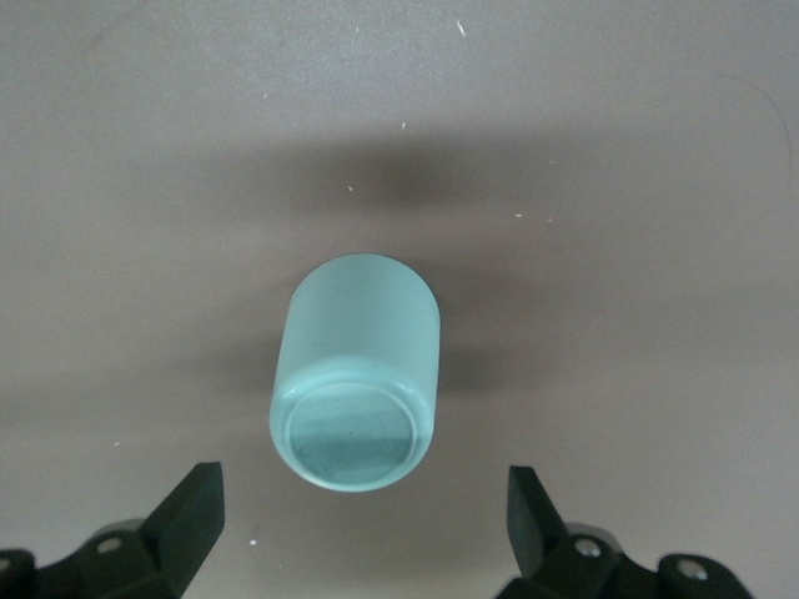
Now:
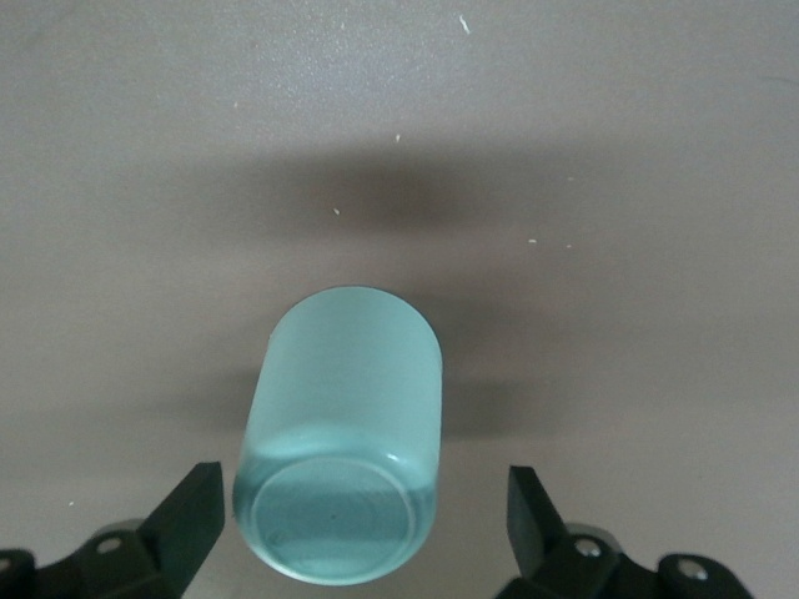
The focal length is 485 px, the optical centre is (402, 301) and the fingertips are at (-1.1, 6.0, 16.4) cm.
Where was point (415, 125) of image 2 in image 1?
[418, 114]
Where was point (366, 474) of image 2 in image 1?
[377, 397]
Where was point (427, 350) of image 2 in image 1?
[427, 308]
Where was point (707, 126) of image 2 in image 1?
[669, 117]
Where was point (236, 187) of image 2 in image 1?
[264, 167]
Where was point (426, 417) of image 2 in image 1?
[425, 359]
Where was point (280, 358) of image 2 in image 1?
[301, 312]
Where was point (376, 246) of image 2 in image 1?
[384, 219]
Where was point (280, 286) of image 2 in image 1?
[300, 253]
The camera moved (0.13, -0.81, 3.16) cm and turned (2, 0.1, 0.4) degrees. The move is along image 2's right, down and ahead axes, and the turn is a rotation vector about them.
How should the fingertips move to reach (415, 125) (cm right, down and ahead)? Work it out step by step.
Same point in image 1: (418, 114)
Lens distortion: small
With the camera's turn undone = (418, 114) rotated by (-2, -0.1, -0.4) degrees = (416, 133)
Parallax in y = 133 - 125 = 8 px, too small to triangulate
Depth ≈ 17.1 cm
Right of the camera = (x - centre x) * depth / focal length = (415 - 402) * 17.1 / 485 = 0.5 cm
Down from the camera = (y - centre y) * depth / focal length = (125 - 301) * 17.1 / 485 = -6.2 cm
Offset = (right, down, depth) - fingertips = (0.5, -6.2, 17.1) - (-1.1, 6.0, 16.4) = (1.6, -12.2, 0.7) cm
Between the fingers? no
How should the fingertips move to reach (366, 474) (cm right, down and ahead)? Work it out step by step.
Same point in image 1: (377, 397)
Lens distortion: small
With the camera's turn undone = (377, 397) rotated by (-2, -0.1, -0.4) degrees = (377, 415)
Parallax in y = 415 - 474 = -59 px
Pixels from centre = 415 - 301 = 114 px
Depth = (focal length * move down - pixels from centre * move ahead) / parallax = (485 * (-0.81) - 114 * 3.16) / (-59) = (-392.85 - 360.24) / (-59) = -753.09 / (-59) = 12.8 cm
Right of the camera = (x - centre x) * depth / focal length = (366 - 402) * 12.8 / 485 = -1.0 cm
Down from the camera = (y - centre y) * depth / focal length = (474 - 301) * 12.8 / 485 = 4.6 cm
Offset = (right, down, depth) - fingertips = (-1.0, 4.6, 12.8) - (-1.1, 6.0, 16.4) = (0.1, -1.4, -3.6) cm
Between the fingers? maybe
